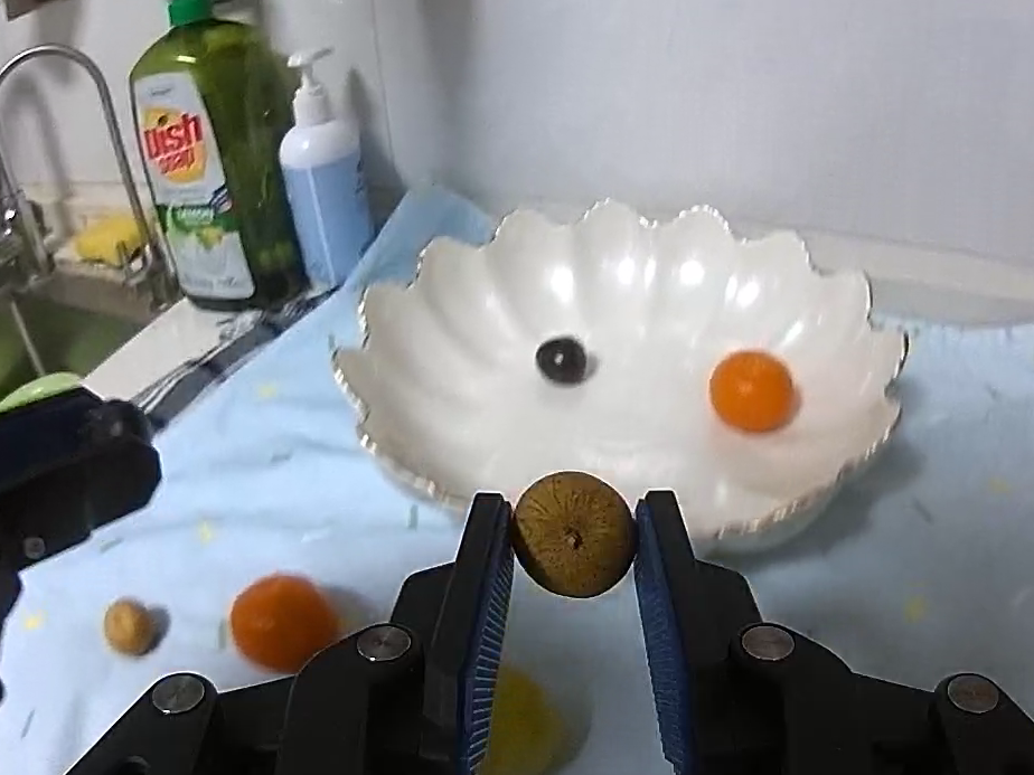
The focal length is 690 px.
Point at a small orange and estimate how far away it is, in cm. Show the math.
Pixel: (751, 390)
Edges: (708, 393), (802, 393)
Size in the image = 802 - 708 = 94 px
Actual size ≈ 4.9 cm
Depth = focal length · actual size / size in the image = 690 · 4.9 / 94 = 36.0 cm
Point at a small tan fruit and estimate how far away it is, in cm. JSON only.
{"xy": [130, 625], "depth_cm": 23.7}
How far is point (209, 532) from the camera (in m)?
0.30
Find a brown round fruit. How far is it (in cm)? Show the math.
Pixel: (572, 532)
Edges: (572, 471), (572, 597)
Size in the image = 597 - 471 = 126 px
Actual size ≈ 2.2 cm
Depth = focal length · actual size / size in the image = 690 · 2.2 / 126 = 12.0 cm
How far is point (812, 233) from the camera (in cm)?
44.3
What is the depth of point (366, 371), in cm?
33.2
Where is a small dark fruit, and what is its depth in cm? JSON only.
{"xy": [561, 359], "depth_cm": 38.7}
